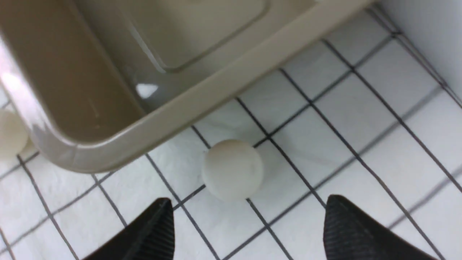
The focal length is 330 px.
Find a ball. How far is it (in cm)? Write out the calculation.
Location: (233, 163)
Edge pixels: (202, 170), (263, 170)
Apparent size = 263 - 202 = 61 px
Real size ≈ 4.3 cm
Depth = focal length * real size / apparent size = 330 * 4.3 / 61 = 23.3 cm
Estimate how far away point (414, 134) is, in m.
0.230
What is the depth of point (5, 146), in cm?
25.1
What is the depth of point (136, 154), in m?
0.153
